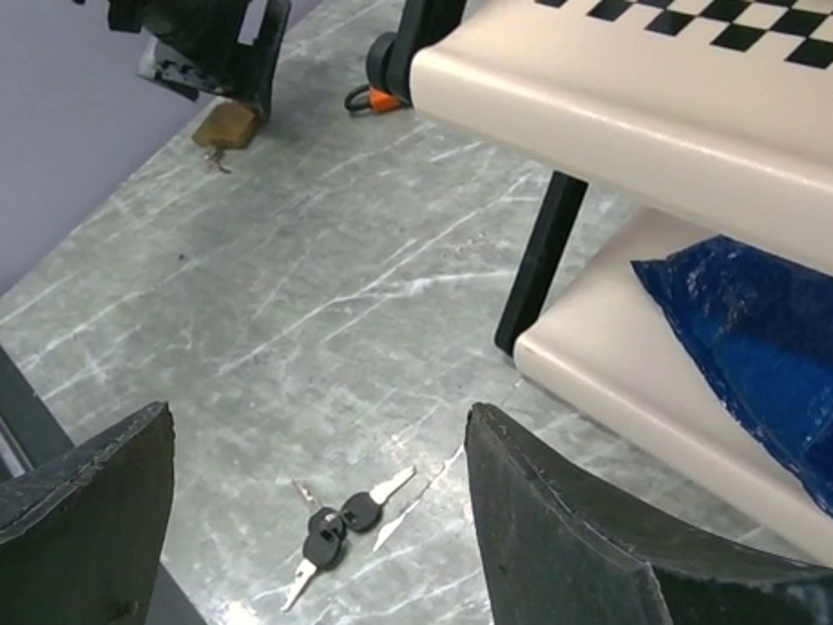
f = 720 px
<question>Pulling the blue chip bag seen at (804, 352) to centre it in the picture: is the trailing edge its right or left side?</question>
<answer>Right.</answer>
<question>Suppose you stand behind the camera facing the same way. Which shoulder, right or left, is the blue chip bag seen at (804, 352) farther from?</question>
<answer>Left.</answer>
